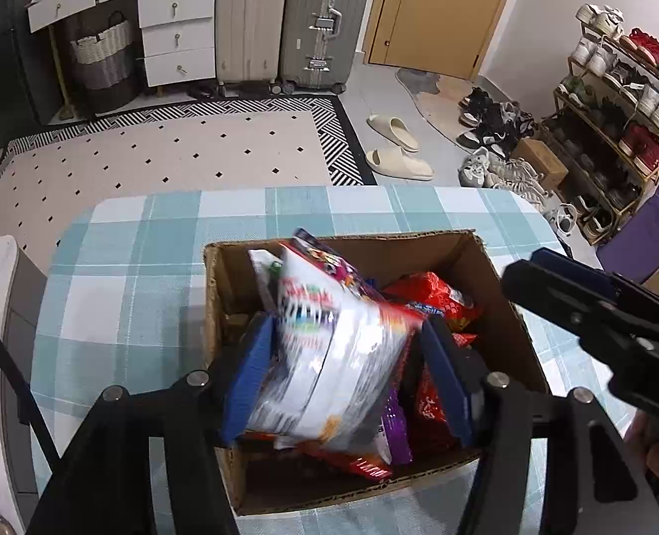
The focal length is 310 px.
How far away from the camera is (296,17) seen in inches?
39.36

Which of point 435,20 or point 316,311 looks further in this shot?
point 435,20

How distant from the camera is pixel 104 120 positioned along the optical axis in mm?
1119

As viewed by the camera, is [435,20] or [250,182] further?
[435,20]

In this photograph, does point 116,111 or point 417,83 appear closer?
point 116,111

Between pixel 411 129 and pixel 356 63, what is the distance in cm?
85.3

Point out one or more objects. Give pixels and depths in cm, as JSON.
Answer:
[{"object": "large white crinkly snack bag", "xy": [328, 366], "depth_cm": 11.7}, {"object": "teal-and-white checked cloth", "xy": [123, 286], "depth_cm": 26.0}, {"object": "open brown cardboard box", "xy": [490, 292], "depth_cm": 20.7}]

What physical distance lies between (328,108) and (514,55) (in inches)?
67.00

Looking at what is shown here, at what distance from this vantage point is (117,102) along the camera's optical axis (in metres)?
1.15

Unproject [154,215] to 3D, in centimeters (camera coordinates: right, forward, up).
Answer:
(-20.3, 31.0, 5.6)

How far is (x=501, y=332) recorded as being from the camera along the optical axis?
0.20 metres

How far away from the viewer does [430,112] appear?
1.51m

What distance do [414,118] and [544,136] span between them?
83.0 centimetres

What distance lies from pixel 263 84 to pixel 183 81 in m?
0.44

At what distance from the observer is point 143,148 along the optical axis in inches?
41.00

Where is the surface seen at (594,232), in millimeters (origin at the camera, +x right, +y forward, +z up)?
(1423, 1188, 154)

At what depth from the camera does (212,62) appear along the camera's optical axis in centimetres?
112.3

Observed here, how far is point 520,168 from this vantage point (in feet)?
4.03
